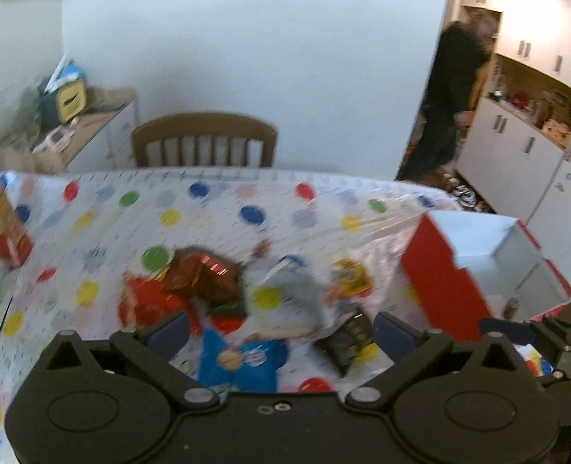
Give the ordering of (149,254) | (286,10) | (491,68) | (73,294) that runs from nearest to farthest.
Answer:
(73,294)
(149,254)
(286,10)
(491,68)

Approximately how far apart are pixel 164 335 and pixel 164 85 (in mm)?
1134

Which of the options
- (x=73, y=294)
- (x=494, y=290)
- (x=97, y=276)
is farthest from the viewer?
(x=494, y=290)

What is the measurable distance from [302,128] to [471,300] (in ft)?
3.436

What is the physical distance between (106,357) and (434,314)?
0.385 meters

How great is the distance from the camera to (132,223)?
425mm

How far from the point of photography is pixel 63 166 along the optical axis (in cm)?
50.4

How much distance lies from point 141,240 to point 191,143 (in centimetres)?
51.7

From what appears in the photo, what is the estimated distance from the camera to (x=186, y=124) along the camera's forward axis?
75.4cm

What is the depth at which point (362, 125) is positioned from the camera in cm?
119.1

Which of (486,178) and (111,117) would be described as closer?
(111,117)

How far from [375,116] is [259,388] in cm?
121.7

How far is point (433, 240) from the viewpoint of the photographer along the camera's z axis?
0.355 m

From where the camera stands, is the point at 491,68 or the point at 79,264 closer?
the point at 79,264

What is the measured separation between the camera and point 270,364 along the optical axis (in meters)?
0.269

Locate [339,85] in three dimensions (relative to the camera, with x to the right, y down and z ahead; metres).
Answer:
(0.222, -0.613, 1.055)

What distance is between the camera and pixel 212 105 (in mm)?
1044

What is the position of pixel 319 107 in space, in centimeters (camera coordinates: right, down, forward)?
(14.3, -52.7, 111.2)

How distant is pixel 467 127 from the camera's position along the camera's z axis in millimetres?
2113

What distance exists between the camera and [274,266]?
396 millimetres

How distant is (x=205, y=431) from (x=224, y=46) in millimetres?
1145

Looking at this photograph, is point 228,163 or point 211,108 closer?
point 228,163

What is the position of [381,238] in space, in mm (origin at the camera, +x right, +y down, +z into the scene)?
(167, 10, 477)
